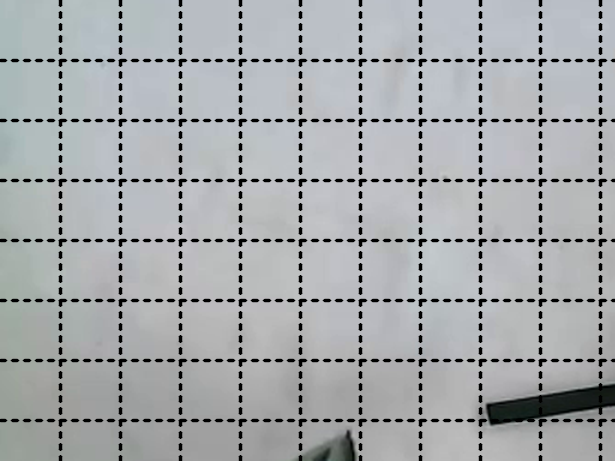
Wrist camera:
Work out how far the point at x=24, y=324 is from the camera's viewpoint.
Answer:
About 7.2 inches.
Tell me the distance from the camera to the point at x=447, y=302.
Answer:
About 6.8 inches.
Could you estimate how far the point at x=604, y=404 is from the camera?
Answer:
About 6.5 inches.
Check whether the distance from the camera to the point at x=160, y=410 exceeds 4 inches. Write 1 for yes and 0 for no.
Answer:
1
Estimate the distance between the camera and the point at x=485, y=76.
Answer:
About 7.2 inches.
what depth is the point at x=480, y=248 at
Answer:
About 6.9 inches.
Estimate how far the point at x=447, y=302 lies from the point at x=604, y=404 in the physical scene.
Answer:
About 1.5 inches.
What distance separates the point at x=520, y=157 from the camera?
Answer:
About 7.0 inches.
